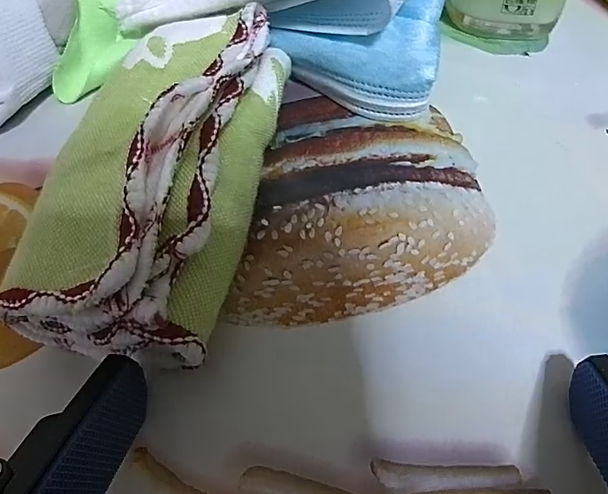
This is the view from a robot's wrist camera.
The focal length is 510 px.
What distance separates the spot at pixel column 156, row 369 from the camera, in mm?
The camera is separated from the spot at pixel column 156, row 369 by 121 millimetres.
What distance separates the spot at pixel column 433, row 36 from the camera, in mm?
The camera is separated from the spot at pixel column 433, row 36 by 144 millimetres.
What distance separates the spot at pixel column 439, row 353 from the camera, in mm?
The camera is separated from the spot at pixel column 439, row 353 by 117 millimetres.
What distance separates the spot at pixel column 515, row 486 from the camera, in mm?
The camera is separated from the spot at pixel column 515, row 486 by 97 millimetres.
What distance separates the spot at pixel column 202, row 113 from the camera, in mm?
The camera is separated from the spot at pixel column 202, row 113 by 122 millimetres.
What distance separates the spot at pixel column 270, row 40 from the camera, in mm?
The camera is separated from the spot at pixel column 270, row 40 by 161 millimetres.
